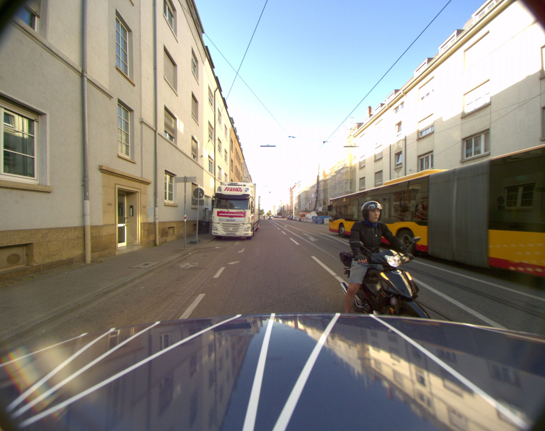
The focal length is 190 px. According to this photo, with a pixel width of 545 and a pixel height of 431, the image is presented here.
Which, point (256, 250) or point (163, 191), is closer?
point (256, 250)

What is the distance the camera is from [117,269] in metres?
5.61

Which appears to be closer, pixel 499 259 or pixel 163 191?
pixel 499 259

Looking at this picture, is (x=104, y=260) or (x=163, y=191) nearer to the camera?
(x=104, y=260)

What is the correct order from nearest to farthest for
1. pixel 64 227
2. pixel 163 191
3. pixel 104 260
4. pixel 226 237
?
1. pixel 64 227
2. pixel 104 260
3. pixel 163 191
4. pixel 226 237

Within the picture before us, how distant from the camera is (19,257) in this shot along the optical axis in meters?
4.23

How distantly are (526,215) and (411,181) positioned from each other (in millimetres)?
3503

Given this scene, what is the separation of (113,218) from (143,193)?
1986 millimetres

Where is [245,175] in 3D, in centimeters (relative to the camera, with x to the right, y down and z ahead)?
(-731, -1078, 5205)

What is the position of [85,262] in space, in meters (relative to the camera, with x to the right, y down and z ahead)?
(-5.32, 1.33, 5.46)

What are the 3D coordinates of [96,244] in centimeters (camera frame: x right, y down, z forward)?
(-546, 88, 596)

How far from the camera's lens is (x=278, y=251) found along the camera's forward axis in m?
8.72

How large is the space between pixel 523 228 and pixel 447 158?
15436 millimetres

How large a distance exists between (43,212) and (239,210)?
7.79 meters

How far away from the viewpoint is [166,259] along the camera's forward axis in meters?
6.92

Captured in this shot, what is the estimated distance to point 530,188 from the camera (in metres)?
3.77

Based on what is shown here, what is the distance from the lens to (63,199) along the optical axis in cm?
503

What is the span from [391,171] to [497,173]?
20.4 meters

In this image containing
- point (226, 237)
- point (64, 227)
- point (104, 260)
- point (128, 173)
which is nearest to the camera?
point (64, 227)

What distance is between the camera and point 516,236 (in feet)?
13.0

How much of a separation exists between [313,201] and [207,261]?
149 feet

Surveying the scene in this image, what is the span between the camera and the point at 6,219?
395 centimetres

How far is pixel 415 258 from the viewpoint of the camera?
214cm
